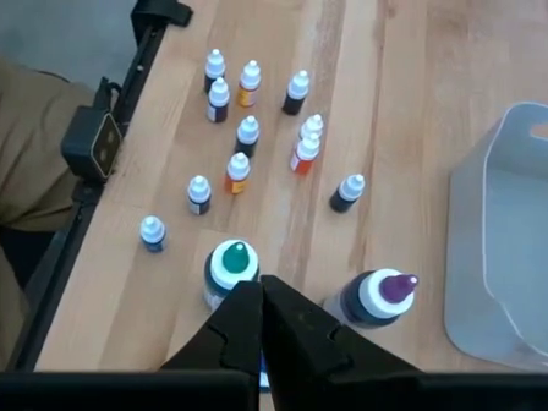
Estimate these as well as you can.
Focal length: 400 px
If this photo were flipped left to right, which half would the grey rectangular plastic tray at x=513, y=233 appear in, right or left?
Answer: left
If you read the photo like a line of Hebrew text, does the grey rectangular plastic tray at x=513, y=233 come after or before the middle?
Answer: before
